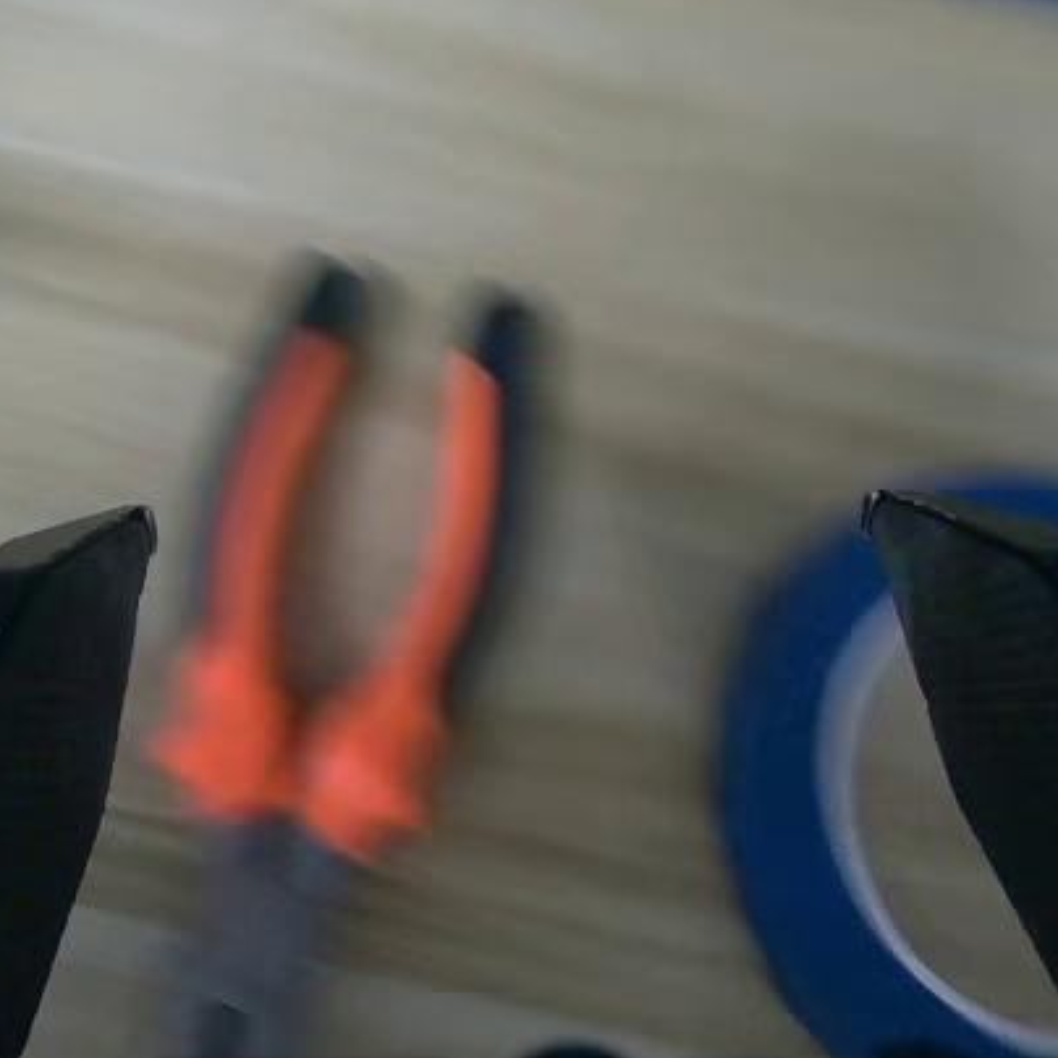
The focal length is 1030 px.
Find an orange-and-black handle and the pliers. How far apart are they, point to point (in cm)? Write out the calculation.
Orange-and-black handle: pixel (226, 747), depth ≈ 15.7 cm
Pliers: pixel (302, 794), depth ≈ 16.0 cm
Difference in the image plane ≈ 1.4 cm
Depth difference = 16.0 - 15.7 = 0.3 cm
Total distance = √(difference in the image plane² + depth difference²) = √(1.4² + 0.3²) = 1.4 cm
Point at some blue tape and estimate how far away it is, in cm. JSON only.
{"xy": [773, 815], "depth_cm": 17.0}
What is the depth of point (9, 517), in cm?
18.2
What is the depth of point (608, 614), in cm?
18.1
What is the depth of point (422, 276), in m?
0.203
